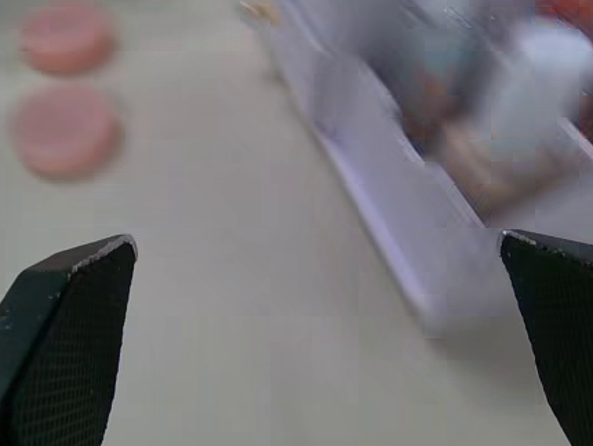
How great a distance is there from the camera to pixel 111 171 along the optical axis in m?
0.277

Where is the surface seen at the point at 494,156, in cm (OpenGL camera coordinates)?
(7.0, 2.3, -19.4)

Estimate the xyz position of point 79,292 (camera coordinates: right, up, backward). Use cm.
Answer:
(-2.9, -0.9, -7.2)

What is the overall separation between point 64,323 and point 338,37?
7.64 inches

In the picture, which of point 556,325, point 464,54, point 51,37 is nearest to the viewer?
point 556,325

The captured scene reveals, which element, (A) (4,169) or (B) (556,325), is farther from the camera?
(A) (4,169)

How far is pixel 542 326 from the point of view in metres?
0.092

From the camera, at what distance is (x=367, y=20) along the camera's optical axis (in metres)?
0.226

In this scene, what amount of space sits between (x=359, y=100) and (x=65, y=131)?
159mm

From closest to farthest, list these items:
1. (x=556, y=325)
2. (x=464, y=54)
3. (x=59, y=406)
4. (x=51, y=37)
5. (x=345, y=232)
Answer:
(x=59, y=406) → (x=556, y=325) → (x=464, y=54) → (x=345, y=232) → (x=51, y=37)

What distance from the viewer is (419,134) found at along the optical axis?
0.774ft

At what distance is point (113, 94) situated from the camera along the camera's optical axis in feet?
1.019

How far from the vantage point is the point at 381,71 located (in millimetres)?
246

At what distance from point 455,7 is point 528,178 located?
0.069 metres

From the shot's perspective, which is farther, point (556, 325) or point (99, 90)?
point (99, 90)

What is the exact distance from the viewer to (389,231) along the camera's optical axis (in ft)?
0.815

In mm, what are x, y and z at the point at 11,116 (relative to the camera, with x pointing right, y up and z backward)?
(-160, 60, -295)

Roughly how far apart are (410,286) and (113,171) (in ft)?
0.519

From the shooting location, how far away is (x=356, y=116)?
250mm

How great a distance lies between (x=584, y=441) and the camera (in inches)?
3.16

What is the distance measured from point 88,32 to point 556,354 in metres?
0.327

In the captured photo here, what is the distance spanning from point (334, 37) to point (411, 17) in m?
0.033

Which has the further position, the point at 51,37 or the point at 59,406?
the point at 51,37
